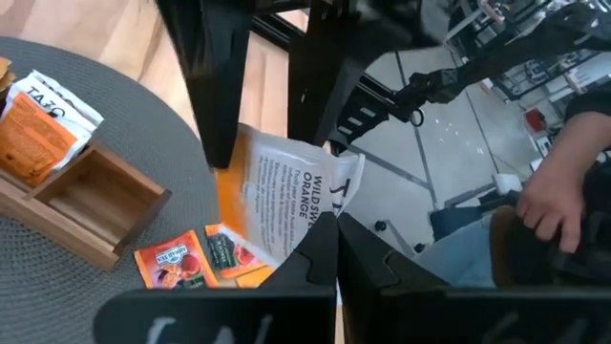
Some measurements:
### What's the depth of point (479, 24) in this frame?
Approximately 177.5 inches.

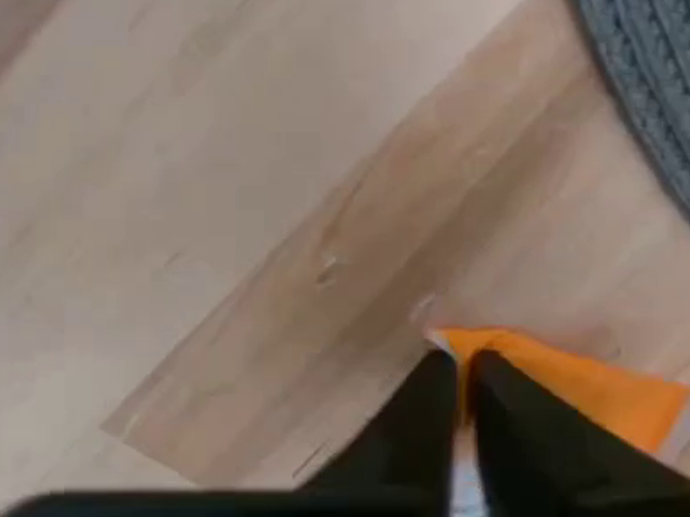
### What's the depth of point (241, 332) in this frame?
Approximately 4.0 inches.

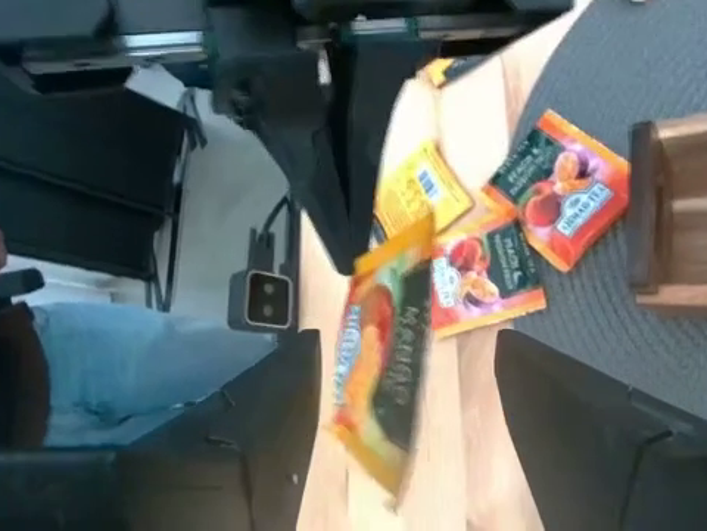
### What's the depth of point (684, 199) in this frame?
Approximately 8.7 inches.

